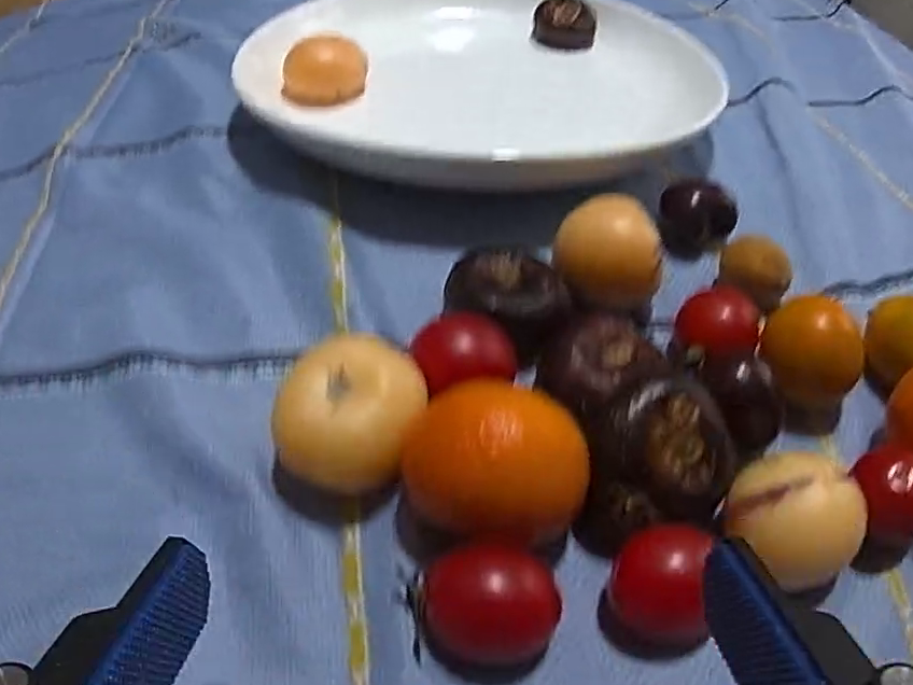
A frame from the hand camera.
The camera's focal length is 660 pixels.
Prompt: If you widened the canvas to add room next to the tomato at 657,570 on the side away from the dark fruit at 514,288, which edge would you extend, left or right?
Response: Right.

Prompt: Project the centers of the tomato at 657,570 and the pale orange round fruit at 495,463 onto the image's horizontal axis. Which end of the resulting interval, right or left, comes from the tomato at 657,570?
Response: Right.

